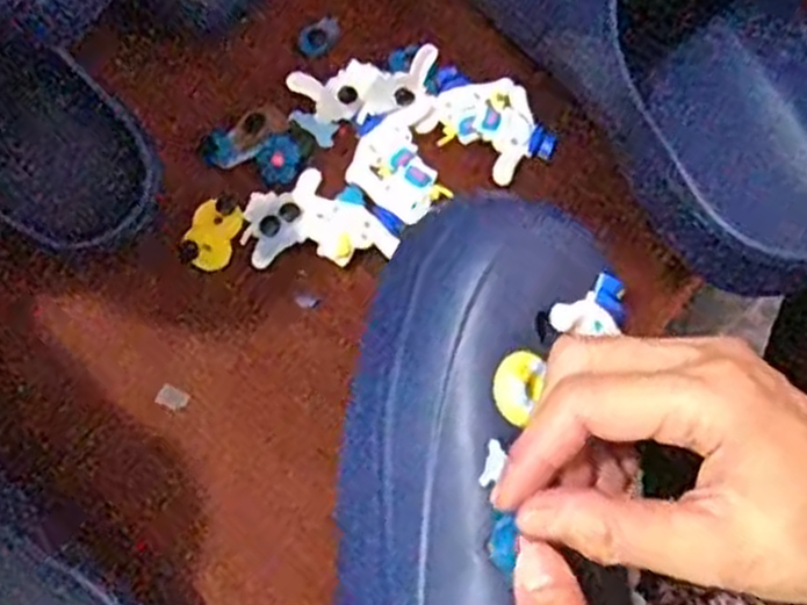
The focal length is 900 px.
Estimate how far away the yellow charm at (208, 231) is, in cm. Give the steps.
Edges: (227, 197), (197, 270)
Actual span ≈ 3.9 cm
Apparent span = √((227 − 197)² + (270 − 197)²) = 79 px
Distance from the camera = focal length × actual span / apparent span = 900 × 3.9 / 79 = 44.4 cm
